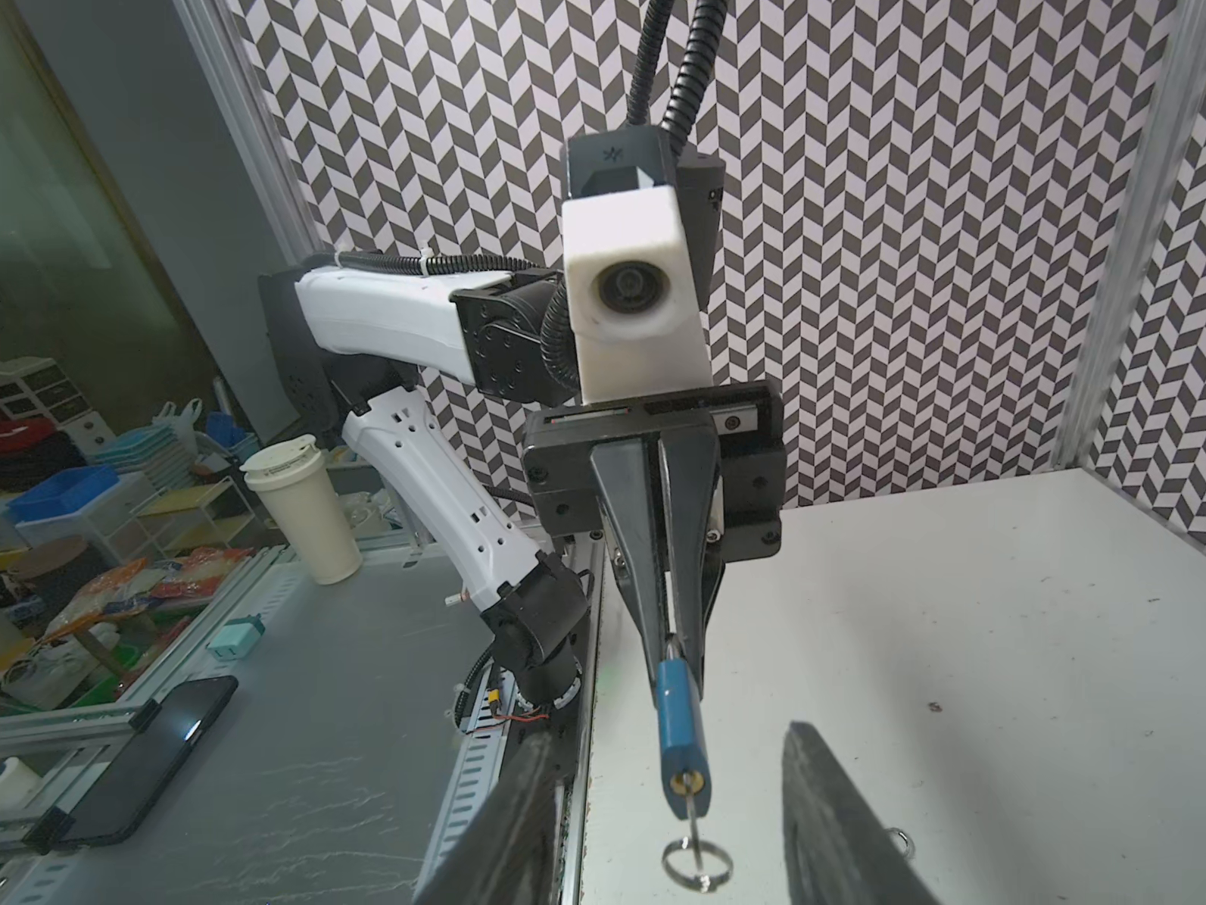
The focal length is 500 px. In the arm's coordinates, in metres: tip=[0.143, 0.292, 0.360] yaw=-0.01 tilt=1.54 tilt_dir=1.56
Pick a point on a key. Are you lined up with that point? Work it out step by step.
Key: pixel (689, 783)
Going straight down, the gripper lands: below the picture
Error right in the picture ~ 0.006 m
Error up in the picture ~ 0.011 m
Picture right, in the arm's axes = (cos(yaw), sin(yaw)) = (cos(-0.01), sin(-0.01)) = (1.000, -0.010)
Picture up, in the arm's axes = (-sin(yaw), cos(yaw)) = (0.010, 1.000)
Move = error right * picture right + error up * picture up = 0.006 * (1.000, -0.010) + 0.011 * (0.010, 1.000) = (0.006, 0.011) m
Target = tip + move = (0.143, 0.292) + (0.006, 0.011) = (0.149, 0.303) m
Distance to move = sqrt(0.006**2 + 0.011**2) = 0.013 m
Lined up (within 0.02 m)? 0.013 < 0.02, so yes
